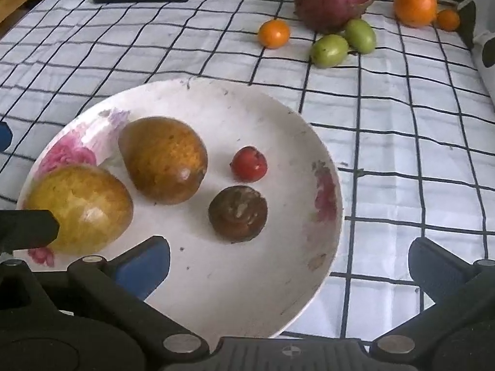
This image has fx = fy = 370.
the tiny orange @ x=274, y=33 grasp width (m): 0.031
